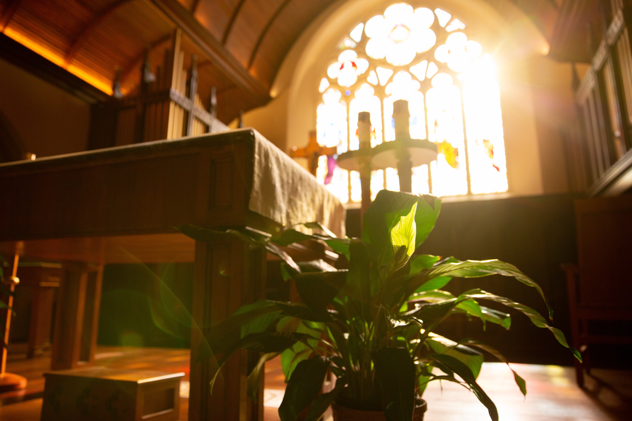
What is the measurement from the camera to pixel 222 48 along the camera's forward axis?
19.7ft

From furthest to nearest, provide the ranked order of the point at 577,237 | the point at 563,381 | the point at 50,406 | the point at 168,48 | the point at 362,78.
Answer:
the point at 362,78 → the point at 168,48 → the point at 577,237 → the point at 563,381 → the point at 50,406

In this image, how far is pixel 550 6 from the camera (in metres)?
5.61

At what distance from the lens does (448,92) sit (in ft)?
21.7

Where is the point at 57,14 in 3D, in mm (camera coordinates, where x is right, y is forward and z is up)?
(-2936, 5005, 2221)

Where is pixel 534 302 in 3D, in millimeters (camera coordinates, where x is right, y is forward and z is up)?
(2137, 4413, -895)

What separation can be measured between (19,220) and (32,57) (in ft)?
13.3

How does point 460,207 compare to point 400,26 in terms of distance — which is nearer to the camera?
point 460,207

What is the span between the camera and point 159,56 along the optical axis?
6084 mm

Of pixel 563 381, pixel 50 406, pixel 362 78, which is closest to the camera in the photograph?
pixel 50 406

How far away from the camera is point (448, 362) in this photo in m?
1.11

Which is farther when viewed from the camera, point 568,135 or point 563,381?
point 568,135

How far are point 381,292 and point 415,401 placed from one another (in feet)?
1.03

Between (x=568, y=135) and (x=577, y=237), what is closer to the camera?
(x=577, y=237)

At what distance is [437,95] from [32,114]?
17.4 ft

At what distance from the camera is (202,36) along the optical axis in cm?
570

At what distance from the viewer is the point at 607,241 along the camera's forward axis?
3148 mm

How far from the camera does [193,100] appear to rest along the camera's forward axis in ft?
18.2

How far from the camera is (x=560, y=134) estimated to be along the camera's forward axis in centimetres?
574

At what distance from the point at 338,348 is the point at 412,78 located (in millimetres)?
6181

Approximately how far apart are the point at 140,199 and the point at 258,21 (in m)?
5.75

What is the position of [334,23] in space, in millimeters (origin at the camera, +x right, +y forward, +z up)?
(294, 7175, 3010)

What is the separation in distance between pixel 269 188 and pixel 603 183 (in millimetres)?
3809
